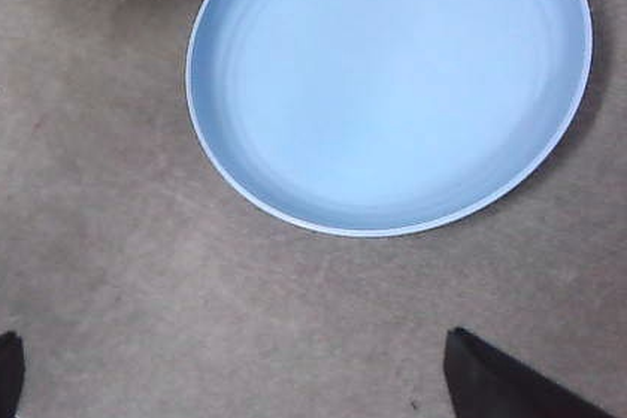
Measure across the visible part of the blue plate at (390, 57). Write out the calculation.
True size ≈ 19.8 cm
Edge pixels: (188, 57), (590, 57)
Size in the image = 590 - 188 = 402 px
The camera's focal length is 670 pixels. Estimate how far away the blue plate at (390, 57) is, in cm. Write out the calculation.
Depth = focal length * true size / size in the image = 670 * 19.8 / 402 = 33.0 cm
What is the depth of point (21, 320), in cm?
37.8
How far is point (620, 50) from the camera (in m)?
0.330
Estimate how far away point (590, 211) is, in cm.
31.0
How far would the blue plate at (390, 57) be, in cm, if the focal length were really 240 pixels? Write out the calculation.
Depth = focal length * true size / size in the image = 240 * 19.8 / 402 = 11.8 cm
